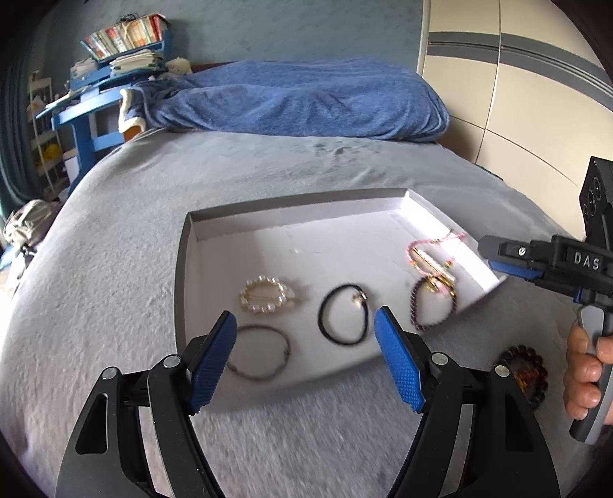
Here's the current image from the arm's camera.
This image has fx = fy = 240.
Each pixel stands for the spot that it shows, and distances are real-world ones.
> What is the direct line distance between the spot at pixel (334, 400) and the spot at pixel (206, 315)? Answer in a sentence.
The segment joining the spot at pixel (334, 400) and the spot at pixel (206, 315) has a length of 0.113 meters.
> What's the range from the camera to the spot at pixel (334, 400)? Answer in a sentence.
In camera coordinates, the spot at pixel (334, 400) has a depth of 0.129 meters.
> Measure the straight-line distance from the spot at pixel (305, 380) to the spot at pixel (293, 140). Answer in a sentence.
The 3D distance between the spot at pixel (305, 380) and the spot at pixel (293, 140) comes to 0.671 meters.
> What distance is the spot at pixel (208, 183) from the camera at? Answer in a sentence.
From the viewpoint of this photo, the spot at pixel (208, 183) is 0.363 meters away.
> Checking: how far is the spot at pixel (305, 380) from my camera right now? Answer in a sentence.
From the viewpoint of this photo, the spot at pixel (305, 380) is 0.139 meters away.
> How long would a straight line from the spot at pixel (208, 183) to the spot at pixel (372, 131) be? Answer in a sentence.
In the real scene, the spot at pixel (208, 183) and the spot at pixel (372, 131) are separated by 0.709 meters, point to point.
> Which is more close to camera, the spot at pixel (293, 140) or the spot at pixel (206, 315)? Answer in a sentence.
Between the spot at pixel (206, 315) and the spot at pixel (293, 140), the nearer to the camera turns out to be the spot at pixel (206, 315).
